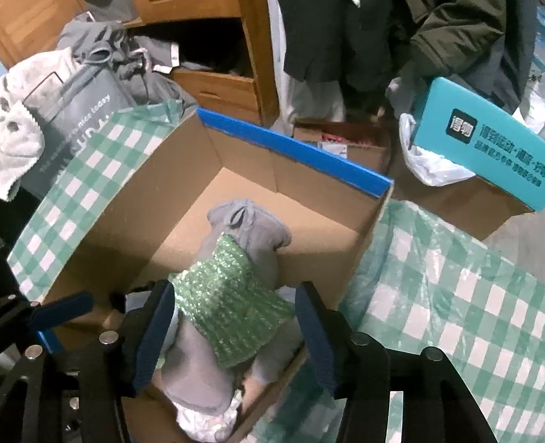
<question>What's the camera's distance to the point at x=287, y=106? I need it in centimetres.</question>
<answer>Roughly 68.4 centimeters from the viewpoint.</answer>
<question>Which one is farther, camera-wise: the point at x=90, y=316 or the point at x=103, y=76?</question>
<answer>That's the point at x=103, y=76.</answer>
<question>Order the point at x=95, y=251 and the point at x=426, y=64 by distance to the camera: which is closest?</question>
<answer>It looks like the point at x=95, y=251 is nearer.</answer>
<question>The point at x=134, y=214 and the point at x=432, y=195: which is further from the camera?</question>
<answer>The point at x=432, y=195.</answer>
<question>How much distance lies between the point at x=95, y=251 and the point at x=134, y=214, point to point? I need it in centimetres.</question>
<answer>About 6.2 centimeters apart.</answer>
